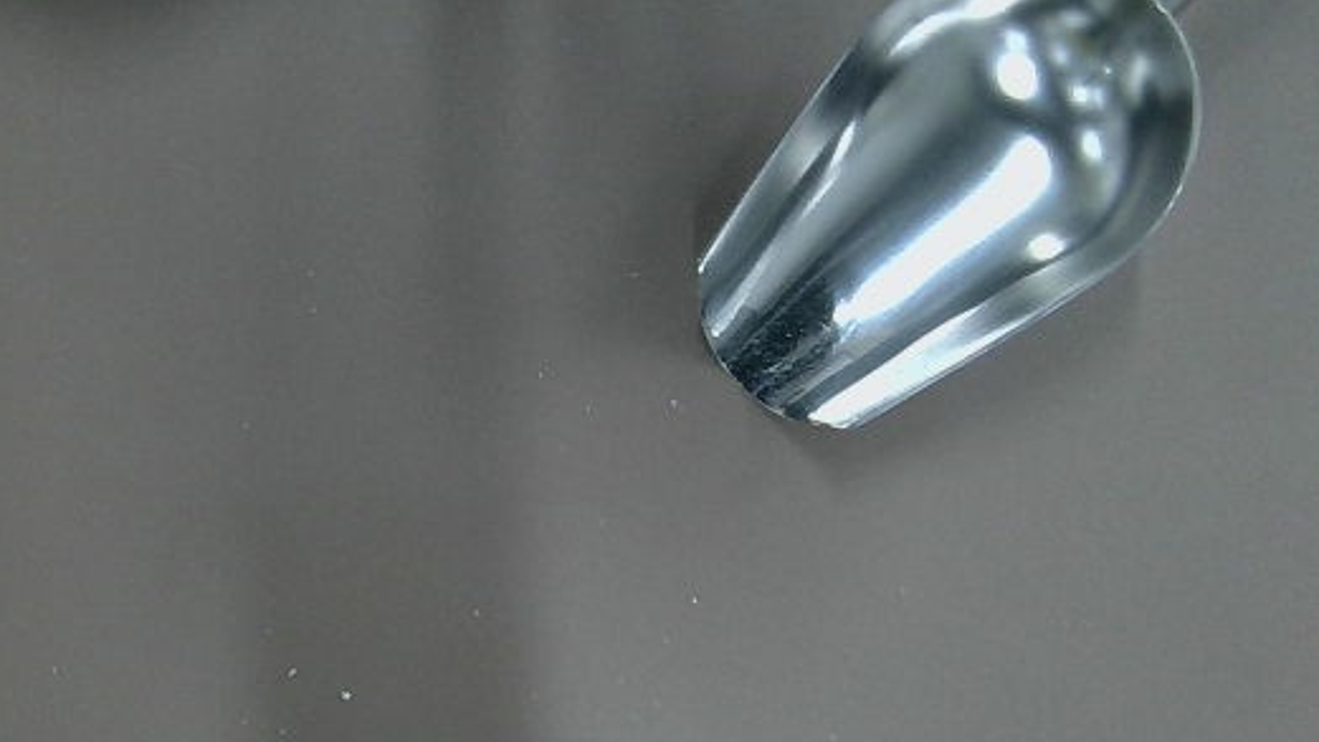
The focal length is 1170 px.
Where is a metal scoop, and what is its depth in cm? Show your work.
Position in the image: (948, 181)
Opposite edges: (878, 17), (1123, 263)
Apparent span = √((1123 - 878)² + (263 - 17)²) = 347 px
Physical span ≈ 9.8 cm
Distance from the camera = focal length × physical span / apparent span = 1170 × 9.8 / 347 = 33.0 cm
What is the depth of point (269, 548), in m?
0.385
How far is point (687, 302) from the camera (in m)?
0.370
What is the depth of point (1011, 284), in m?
0.336
